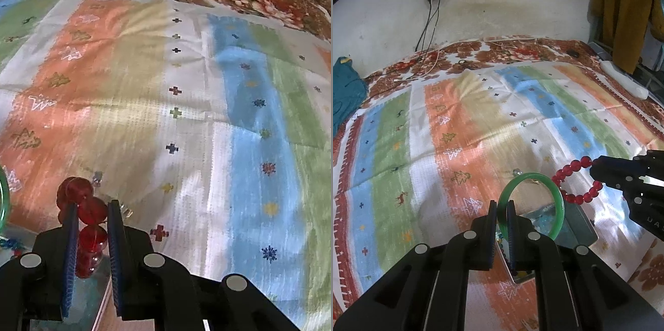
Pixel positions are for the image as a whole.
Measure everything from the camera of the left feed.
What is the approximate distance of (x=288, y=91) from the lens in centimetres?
46.6

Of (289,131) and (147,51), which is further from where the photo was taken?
(147,51)

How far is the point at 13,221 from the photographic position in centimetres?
25.6

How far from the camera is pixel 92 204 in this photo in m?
0.127

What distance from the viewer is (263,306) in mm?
65

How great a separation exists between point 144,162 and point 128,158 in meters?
0.020

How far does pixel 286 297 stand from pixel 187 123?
0.857 feet

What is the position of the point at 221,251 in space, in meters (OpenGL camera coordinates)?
(0.065, -0.094, -0.280)

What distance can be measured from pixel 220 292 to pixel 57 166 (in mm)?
277

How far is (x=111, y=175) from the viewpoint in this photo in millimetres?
310

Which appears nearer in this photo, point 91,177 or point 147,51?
point 91,177

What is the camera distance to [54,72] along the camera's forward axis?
0.390m

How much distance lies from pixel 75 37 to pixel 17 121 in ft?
0.751

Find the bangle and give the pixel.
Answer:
(0, 187)

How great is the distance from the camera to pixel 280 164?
1.182 feet

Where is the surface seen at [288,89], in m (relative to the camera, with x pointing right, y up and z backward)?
(0.250, 0.139, -0.469)

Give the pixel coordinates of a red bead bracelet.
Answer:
(93, 210)

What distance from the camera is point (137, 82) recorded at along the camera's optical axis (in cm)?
40.0
